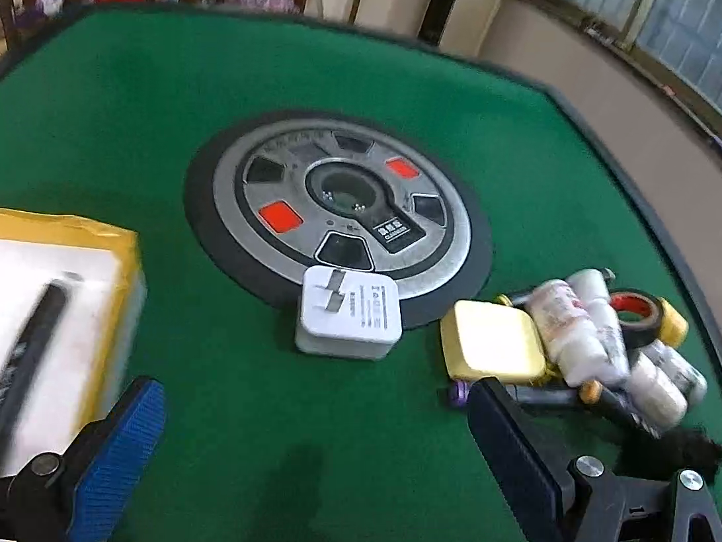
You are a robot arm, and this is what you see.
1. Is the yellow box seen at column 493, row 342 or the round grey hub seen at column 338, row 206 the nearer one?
the yellow box
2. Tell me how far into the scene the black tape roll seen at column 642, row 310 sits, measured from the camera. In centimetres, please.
~23.0 centimetres
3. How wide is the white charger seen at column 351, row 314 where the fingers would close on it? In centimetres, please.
~5.1 centimetres
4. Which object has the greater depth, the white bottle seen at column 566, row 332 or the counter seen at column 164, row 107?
the counter
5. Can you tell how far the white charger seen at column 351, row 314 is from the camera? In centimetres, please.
~19.3 centimetres
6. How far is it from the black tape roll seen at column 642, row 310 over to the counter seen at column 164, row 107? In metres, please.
~0.428 metres
